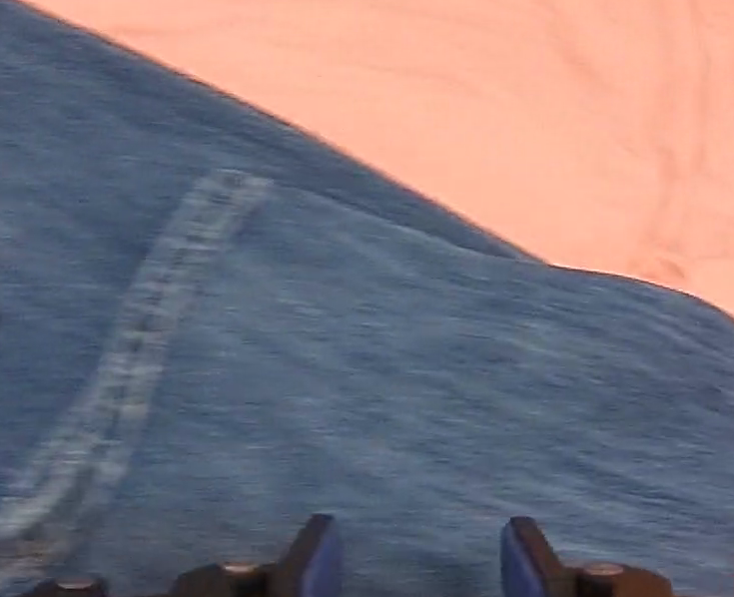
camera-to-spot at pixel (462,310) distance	28 cm
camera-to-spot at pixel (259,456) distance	24 cm
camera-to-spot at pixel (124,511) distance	22 cm
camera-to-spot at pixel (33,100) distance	31 cm
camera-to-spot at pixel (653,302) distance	29 cm
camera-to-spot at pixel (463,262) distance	29 cm
